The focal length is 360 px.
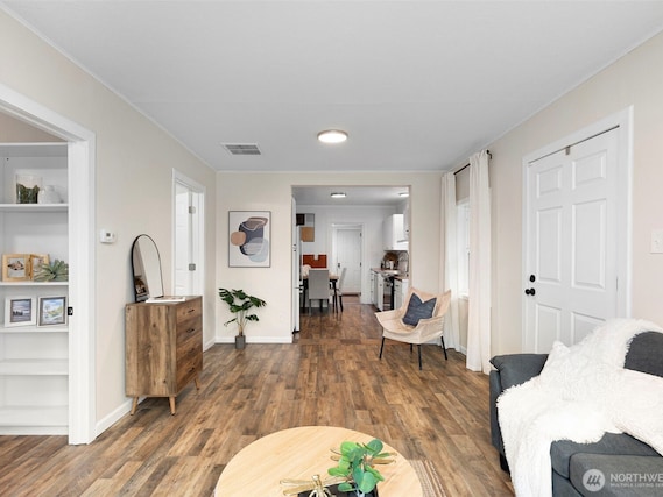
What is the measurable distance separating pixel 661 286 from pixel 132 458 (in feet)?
10.7

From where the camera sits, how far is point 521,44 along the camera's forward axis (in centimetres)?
216

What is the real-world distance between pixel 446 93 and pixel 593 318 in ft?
6.33

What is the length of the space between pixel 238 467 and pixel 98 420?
5.38 ft

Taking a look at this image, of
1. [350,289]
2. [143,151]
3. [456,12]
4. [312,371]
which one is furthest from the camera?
[350,289]

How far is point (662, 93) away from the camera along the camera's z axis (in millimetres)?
2072

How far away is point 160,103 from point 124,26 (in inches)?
40.7

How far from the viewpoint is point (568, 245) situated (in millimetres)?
2830

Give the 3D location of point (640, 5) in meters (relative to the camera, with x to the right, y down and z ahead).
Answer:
(1.51, -1.20, 1.85)

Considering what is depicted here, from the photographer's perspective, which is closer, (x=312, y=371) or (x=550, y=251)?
(x=550, y=251)

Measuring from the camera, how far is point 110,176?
8.73 ft

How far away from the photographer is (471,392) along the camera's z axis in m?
3.42

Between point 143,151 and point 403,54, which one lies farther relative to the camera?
point 143,151

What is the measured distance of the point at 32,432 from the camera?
2517 millimetres

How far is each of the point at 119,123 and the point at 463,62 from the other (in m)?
2.55

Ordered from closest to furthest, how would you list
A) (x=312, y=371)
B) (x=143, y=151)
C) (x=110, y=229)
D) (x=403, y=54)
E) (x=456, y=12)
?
(x=456, y=12) → (x=403, y=54) → (x=110, y=229) → (x=143, y=151) → (x=312, y=371)

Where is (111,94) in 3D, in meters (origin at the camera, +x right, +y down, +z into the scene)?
(-1.66, -1.16, 2.67)

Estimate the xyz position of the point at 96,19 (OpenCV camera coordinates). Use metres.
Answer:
(-1.24, -1.21, 1.86)

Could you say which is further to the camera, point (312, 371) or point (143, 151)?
point (312, 371)

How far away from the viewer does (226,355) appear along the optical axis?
4.58m

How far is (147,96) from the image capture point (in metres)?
2.79

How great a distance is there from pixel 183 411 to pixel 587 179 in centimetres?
353

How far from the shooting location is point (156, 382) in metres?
2.79
